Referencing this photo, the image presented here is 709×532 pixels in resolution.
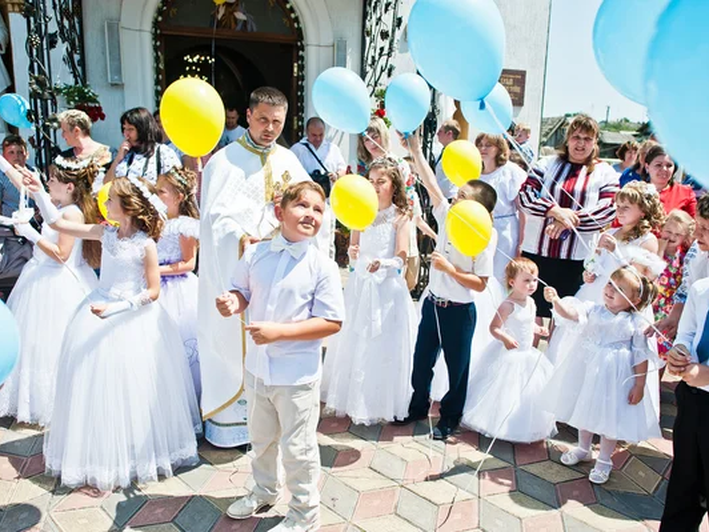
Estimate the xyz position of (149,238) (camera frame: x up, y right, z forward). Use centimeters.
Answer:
(15, -112, 296)

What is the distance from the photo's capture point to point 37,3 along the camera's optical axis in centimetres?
582

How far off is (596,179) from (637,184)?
0.41m

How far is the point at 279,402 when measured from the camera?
2386 mm

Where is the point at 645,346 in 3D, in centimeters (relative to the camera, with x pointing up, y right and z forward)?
(-43, 157, 297)

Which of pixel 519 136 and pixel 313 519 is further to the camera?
pixel 519 136

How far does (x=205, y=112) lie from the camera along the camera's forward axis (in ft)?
8.52

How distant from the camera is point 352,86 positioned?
11.4 feet

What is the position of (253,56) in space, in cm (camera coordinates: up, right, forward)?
(450, -217, 1169)

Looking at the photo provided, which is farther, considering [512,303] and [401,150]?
[401,150]

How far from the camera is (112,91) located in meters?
7.21

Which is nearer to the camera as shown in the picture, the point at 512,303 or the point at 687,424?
the point at 687,424

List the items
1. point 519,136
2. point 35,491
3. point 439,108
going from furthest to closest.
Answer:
point 439,108
point 519,136
point 35,491

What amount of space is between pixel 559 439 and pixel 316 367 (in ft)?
6.40

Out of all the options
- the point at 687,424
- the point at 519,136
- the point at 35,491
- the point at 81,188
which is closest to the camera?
the point at 687,424

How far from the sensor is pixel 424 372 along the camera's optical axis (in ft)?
11.7

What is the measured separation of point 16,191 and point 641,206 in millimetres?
4829

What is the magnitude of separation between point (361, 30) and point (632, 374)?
676 cm

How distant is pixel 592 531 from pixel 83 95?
647 centimetres

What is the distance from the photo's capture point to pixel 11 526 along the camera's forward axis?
2.52m

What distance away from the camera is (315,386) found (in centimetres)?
243

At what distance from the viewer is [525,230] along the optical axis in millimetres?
4269

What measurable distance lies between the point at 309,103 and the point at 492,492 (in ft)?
21.8
